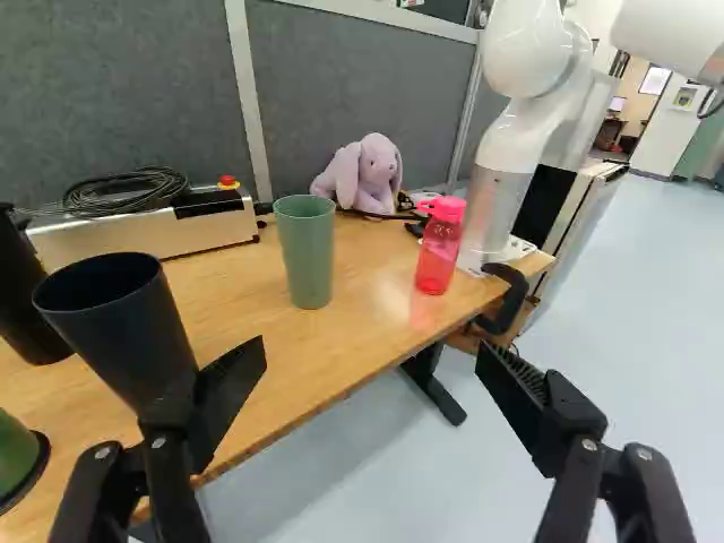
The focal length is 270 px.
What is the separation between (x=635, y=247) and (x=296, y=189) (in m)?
3.012

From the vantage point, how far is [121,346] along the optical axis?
217 mm

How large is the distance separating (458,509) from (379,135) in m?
1.022

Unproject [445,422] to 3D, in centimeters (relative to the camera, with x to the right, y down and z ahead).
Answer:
(25.7, 49.7, 96.5)

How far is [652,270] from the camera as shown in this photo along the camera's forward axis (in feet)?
6.733

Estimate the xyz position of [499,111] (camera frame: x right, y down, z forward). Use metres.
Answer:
(0.574, -0.777, 1.226)

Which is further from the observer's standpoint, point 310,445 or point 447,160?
point 447,160

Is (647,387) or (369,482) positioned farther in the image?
(647,387)

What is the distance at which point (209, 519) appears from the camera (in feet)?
2.267

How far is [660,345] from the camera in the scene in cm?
139.2

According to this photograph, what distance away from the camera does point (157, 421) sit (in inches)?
3.92

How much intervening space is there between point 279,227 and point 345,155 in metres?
0.391

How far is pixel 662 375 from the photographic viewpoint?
1.234 metres

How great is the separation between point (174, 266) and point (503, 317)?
654mm

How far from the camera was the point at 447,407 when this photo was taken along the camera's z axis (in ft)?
3.253

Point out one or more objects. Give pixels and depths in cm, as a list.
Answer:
- partition (125, 91): 50.5 cm
- pink bottle (438, 250): 45.3 cm
- metal box (147, 230): 47.6 cm
- lilac plush rabbit (365, 174): 67.9 cm
- green cup (308, 250): 37.4 cm
- black cup (120, 328): 20.8 cm

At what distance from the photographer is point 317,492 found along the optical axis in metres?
0.757

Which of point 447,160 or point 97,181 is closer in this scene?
point 97,181
